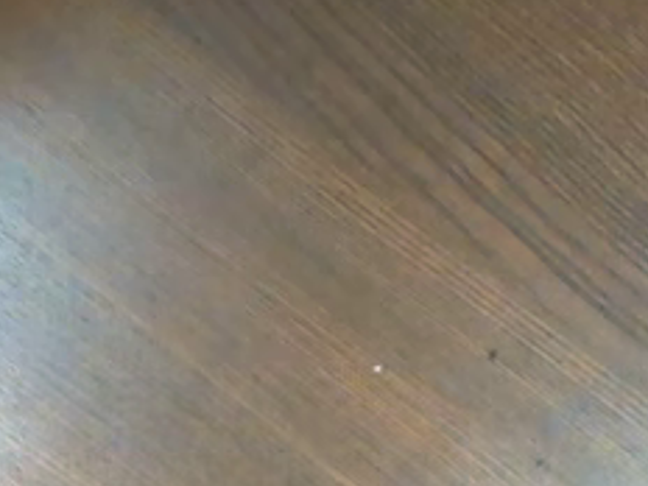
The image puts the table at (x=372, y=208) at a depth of 29.2 cm.
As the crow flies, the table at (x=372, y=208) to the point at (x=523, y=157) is 5.0 cm.
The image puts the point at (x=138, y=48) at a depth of 29.4 cm.
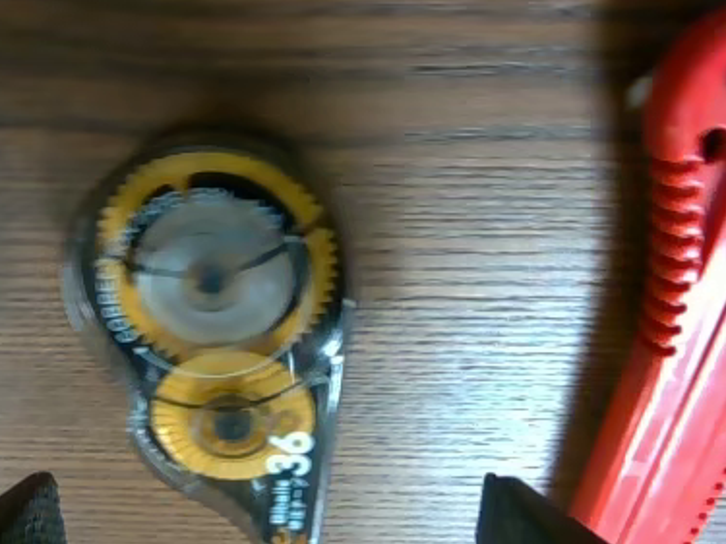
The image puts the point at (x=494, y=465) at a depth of 13.8 cm.
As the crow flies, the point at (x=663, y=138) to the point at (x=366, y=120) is 4.5 cm.
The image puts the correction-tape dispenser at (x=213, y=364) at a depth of 10.7 cm.
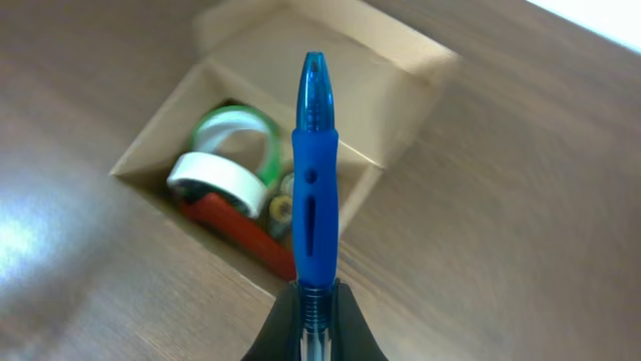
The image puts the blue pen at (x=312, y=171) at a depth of 8.5 cm.
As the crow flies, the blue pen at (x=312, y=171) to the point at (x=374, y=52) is 30.1 cm.
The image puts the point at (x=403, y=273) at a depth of 34.7 cm.
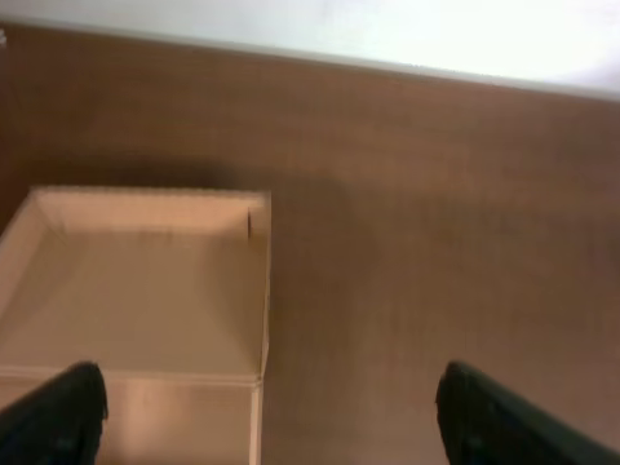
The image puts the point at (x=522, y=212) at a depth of 43.9 cm.
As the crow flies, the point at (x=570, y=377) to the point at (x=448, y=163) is 22.9 cm.
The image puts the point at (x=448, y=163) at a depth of 45.3 cm.
